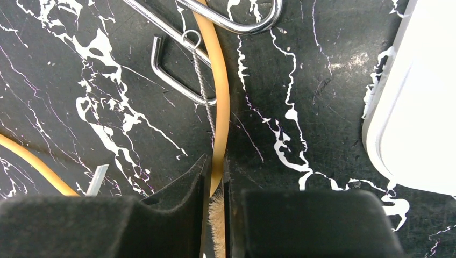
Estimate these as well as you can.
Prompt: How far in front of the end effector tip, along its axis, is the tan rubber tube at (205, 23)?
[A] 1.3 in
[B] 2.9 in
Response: A

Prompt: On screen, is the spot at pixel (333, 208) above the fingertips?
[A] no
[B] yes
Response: A

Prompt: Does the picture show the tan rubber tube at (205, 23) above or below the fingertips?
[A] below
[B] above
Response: B

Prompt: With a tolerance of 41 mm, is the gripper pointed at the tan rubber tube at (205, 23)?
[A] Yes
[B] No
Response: B

